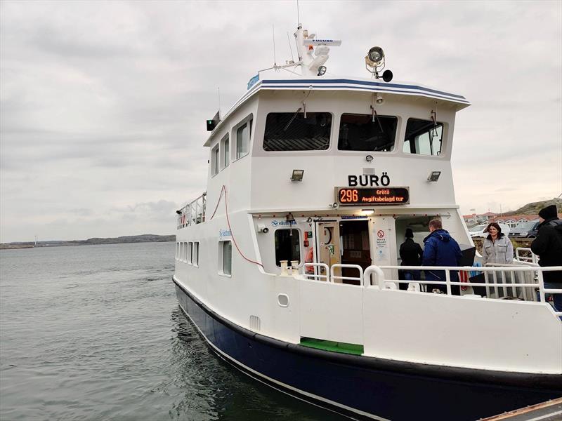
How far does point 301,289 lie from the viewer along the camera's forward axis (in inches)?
219

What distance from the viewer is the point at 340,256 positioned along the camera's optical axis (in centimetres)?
716

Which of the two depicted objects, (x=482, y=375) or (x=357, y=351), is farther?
(x=357, y=351)

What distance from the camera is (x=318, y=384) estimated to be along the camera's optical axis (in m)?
5.41

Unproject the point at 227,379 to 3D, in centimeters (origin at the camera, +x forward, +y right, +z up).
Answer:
(766, -100, -319)

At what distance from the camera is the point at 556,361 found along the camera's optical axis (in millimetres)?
3877

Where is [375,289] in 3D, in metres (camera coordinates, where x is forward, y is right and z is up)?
(4.85, 1.12, -0.94)

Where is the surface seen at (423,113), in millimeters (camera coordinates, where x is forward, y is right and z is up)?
(7461, 2603, 1781)

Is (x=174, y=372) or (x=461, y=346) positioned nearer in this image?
(x=461, y=346)

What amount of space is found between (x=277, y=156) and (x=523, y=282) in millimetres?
4166

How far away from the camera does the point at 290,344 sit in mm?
5574

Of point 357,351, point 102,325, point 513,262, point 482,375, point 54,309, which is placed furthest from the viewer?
point 54,309

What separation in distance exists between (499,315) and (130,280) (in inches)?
1327

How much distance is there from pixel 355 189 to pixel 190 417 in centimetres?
468

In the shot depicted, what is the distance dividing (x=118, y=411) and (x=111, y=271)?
143 ft

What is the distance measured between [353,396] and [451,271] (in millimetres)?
2452

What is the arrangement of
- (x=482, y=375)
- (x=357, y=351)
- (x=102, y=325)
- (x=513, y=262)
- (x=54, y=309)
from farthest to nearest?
1. (x=54, y=309)
2. (x=102, y=325)
3. (x=513, y=262)
4. (x=357, y=351)
5. (x=482, y=375)

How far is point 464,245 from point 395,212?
4.35 ft

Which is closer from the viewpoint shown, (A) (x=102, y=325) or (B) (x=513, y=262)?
(B) (x=513, y=262)

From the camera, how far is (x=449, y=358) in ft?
14.3

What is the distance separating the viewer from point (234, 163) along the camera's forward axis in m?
7.72

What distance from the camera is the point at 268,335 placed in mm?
6082

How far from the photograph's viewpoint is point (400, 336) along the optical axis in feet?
15.3
